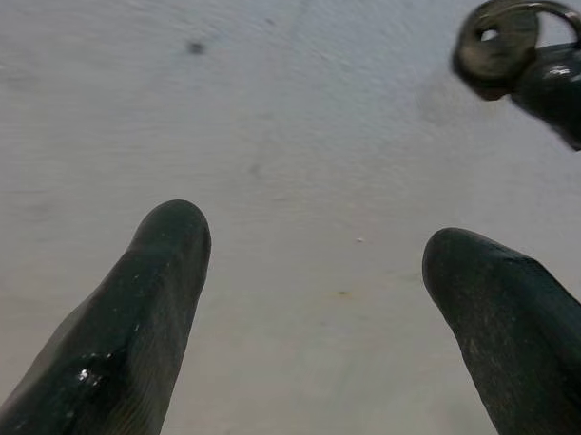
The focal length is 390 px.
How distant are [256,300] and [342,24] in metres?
0.223

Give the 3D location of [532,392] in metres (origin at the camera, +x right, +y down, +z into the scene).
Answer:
(0.040, 0.029, 0.064)

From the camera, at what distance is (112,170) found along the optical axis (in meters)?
0.237

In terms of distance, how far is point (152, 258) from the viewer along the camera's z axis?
72mm

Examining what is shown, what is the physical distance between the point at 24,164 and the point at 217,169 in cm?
11.0

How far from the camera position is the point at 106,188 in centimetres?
24.3

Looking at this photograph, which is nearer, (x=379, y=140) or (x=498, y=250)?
(x=498, y=250)

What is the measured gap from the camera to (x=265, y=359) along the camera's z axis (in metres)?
0.384

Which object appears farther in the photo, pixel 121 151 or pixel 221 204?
pixel 221 204

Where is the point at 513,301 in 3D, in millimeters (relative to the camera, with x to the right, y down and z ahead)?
(40, 15, 68)

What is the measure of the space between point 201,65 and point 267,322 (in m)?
0.230

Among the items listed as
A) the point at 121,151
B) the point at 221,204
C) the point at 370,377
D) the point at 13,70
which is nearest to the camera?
the point at 13,70

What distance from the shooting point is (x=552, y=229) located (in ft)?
1.232

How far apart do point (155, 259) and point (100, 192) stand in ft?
0.646

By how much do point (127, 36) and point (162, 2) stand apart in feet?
0.081

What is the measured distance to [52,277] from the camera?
0.893 ft

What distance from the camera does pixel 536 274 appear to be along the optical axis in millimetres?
72

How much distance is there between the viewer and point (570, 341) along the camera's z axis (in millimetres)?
58

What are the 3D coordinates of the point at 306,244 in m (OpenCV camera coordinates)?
(0.013, 0.022, 0.311)

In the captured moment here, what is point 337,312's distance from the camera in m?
0.368

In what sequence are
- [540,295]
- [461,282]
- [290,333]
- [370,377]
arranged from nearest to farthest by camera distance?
[540,295] → [461,282] → [290,333] → [370,377]

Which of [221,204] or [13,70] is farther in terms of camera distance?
[221,204]

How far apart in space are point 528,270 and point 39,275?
29.6 cm
